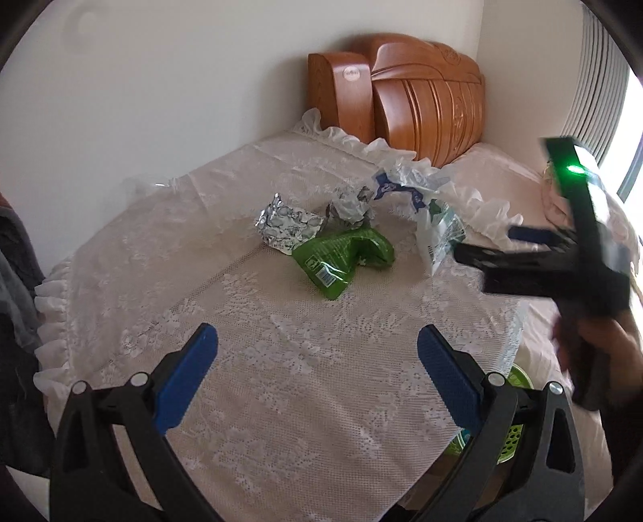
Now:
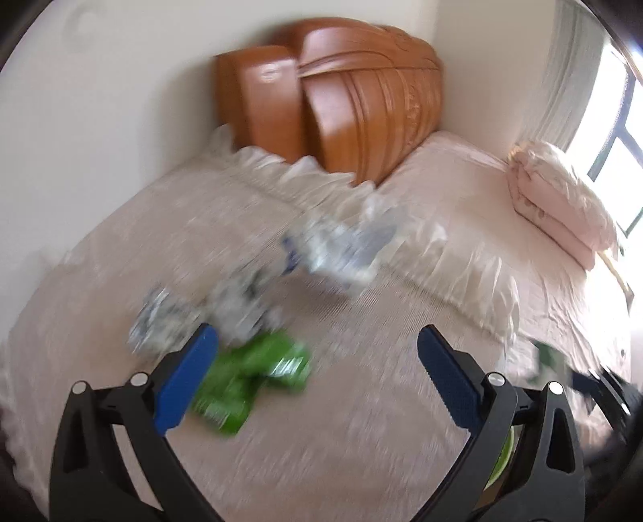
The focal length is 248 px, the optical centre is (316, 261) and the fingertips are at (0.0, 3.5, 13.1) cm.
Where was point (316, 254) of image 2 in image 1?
[402, 180]
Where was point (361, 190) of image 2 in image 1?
[422, 163]
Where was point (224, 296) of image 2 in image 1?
[342, 196]
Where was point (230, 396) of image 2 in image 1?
[341, 262]
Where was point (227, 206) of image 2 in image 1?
[323, 162]
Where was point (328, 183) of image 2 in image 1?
[398, 155]
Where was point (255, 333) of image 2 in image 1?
[362, 220]
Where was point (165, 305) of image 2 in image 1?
[282, 211]
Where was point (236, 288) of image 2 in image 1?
[350, 193]
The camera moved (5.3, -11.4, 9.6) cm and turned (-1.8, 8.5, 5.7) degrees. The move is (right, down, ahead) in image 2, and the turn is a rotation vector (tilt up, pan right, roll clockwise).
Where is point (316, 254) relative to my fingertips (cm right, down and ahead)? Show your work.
In image 1: (402, 180)
Lens distortion: too large to triangulate
Depth ~ 19.5 cm
Right of the camera = (x - centre x) * depth / focal length = (316 - 316) * 19.5 / 248 = 0.0 cm
Down from the camera = (y - centre y) * depth / focal length = (254 - 261) * 19.5 / 248 = -0.6 cm
Offset = (right, down, depth) - fingertips = (0.0, -0.6, 19.5) - (0.0, 3.5, 13.1) = (0.0, -4.1, 6.4) cm
Between the fingers? no
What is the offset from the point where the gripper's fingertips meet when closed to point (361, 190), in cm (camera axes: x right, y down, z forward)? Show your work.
In image 1: (422, 163)
Lens distortion: too large to triangulate
Depth ~ 32.1 cm
Right of the camera ~ 6.0 cm
Down from the camera ~ -9.5 cm
Offset = (right, down, depth) - fingertips = (6.0, -9.5, 32.1) - (0.0, 3.5, 13.1) = (6.0, -13.0, 19.0) cm
Between the fingers? no
